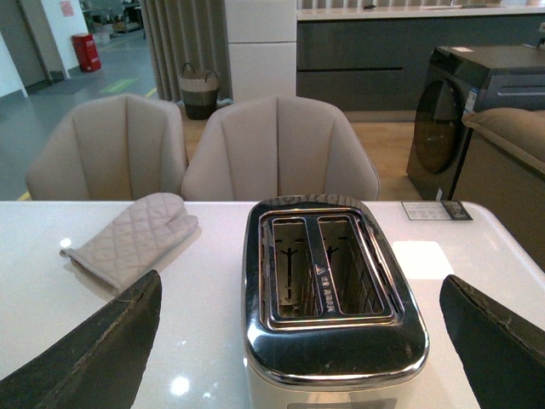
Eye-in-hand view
**Question:** Tell me the distance between the camera and the surface at (318, 235). Measure in cm. Leave out the unit.
**Answer:** 37.9

**Question:** Estimate the extra distance from the camera to the surface at (326, 154) compared with the surface at (358, 355). Measure in cm. Leave out the unit.
**Answer:** 66.1

**Question:** What's the z-distance of the surface at (123, 155) from the camera? Measure in cm. Leave out the unit.
**Answer:** 98.3

**Question:** Distance of the surface at (469, 278) from the lens? Measure in cm. Leave out the unit.
**Answer:** 58.7

**Question:** The surface at (304, 162) — depth? Measure in cm. Leave out the unit.
**Answer:** 92.9

**Question:** The surface at (469, 278) from the surface at (313, 345), distance? Measure in cm. Leave out the unit.
**Answer:** 44.9

**Question:** Please compute the straight-line distance between the surface at (318, 235) and the surface at (326, 154). Measure in cm. Leave out the unit.
**Answer:** 57.4

**Question:** Where along the depth axis is the surface at (313, 345), counting from the camera? Measure in cm. Leave out the unit.
**Answer:** 26.4

